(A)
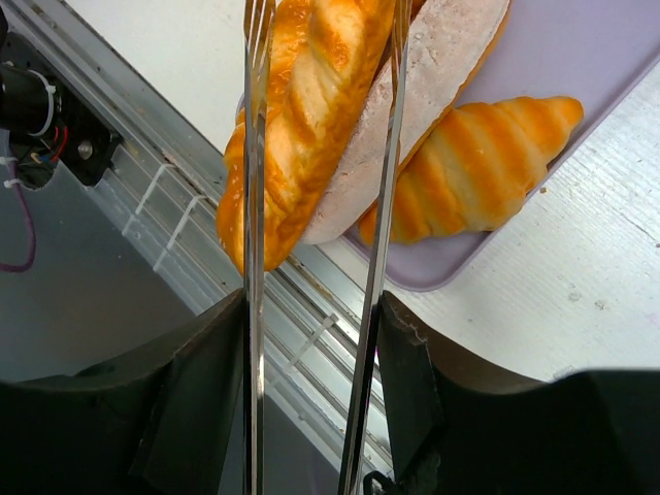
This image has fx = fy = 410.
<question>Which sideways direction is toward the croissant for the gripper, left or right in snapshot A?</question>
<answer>right</answer>
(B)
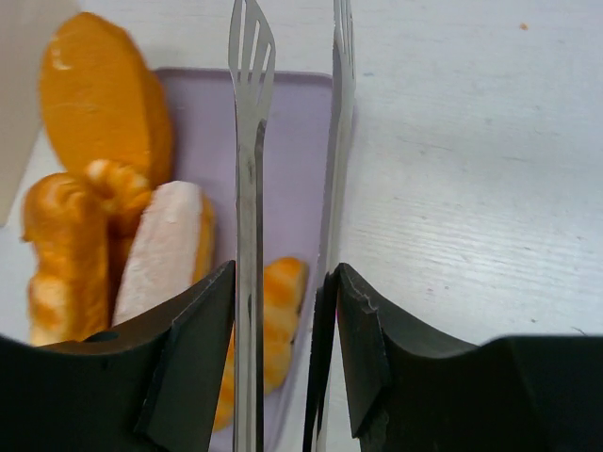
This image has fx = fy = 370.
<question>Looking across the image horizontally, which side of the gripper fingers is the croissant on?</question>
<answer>left</answer>
